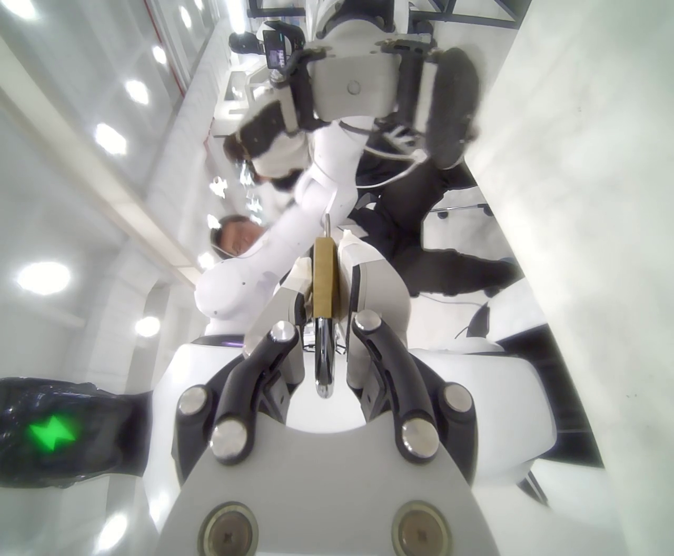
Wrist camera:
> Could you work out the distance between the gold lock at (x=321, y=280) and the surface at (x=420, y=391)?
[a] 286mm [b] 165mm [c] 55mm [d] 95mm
[c] 55mm
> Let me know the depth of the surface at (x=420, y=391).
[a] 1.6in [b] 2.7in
[b] 2.7in
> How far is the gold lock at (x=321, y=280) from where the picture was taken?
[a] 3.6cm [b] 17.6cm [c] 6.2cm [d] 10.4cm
[d] 10.4cm
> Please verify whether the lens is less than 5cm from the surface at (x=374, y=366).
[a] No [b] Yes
[a] No
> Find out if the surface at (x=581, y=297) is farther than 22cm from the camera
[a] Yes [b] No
[a] Yes
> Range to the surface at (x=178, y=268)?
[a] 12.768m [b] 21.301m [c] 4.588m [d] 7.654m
[c] 4.588m
